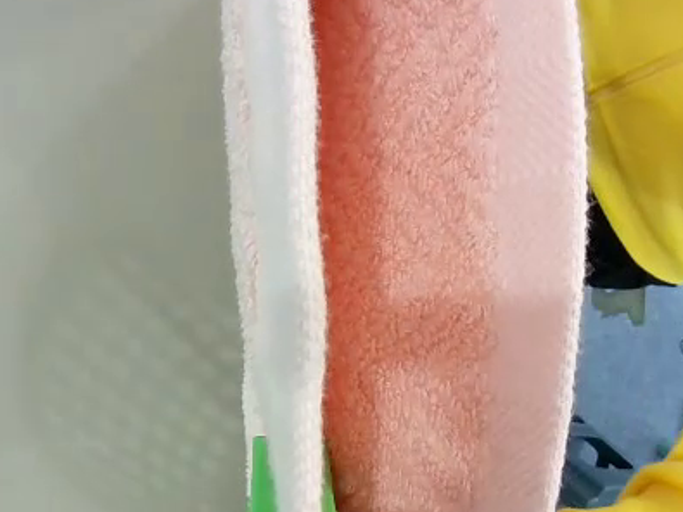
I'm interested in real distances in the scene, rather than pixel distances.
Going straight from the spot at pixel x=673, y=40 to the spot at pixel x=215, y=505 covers fifty-two centimetres.
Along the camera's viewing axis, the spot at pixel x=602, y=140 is fifty-three centimetres out.
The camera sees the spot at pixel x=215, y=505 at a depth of forty-eight centimetres.
